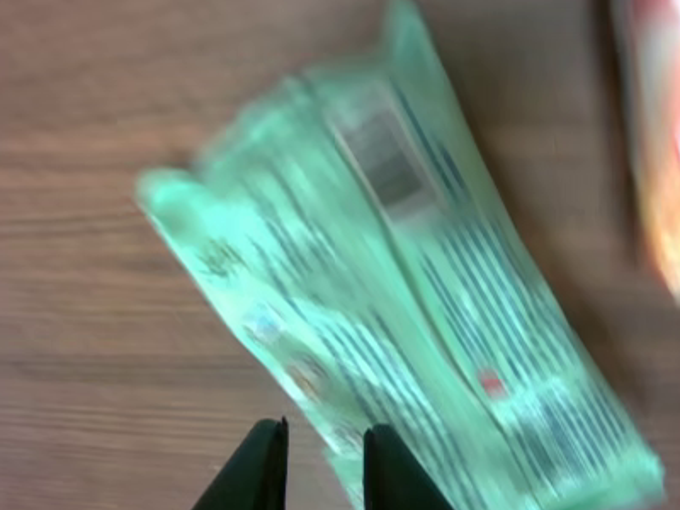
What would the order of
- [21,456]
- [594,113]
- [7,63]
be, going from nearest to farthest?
[594,113], [7,63], [21,456]

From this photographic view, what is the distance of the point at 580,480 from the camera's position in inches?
6.14

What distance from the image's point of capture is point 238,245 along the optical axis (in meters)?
0.143

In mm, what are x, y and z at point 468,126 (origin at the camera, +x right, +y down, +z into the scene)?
(31, -31, 134)

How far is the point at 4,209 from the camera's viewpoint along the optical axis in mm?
165

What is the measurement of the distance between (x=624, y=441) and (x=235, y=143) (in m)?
0.134

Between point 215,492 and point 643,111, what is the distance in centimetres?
10.2

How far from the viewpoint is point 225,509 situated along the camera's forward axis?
0.208 ft

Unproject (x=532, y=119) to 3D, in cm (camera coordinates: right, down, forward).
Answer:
(4.6, -3.2, 13.1)

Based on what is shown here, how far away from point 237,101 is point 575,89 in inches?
3.24

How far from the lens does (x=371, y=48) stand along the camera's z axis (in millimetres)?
131

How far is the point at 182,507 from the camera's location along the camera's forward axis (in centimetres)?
19.6

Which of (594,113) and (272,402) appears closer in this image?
(594,113)

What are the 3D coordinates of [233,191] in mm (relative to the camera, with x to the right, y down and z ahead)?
(-27, -16, 140)

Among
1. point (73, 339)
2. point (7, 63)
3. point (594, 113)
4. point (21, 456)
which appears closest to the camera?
point (594, 113)

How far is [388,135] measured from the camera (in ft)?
0.428

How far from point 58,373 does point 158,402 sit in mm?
37

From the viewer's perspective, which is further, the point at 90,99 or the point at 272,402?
the point at 272,402

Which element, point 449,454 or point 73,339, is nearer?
point 449,454

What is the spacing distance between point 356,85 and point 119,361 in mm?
116

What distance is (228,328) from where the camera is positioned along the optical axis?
16.6 centimetres

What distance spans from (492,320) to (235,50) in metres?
0.094

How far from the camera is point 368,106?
13.0 cm
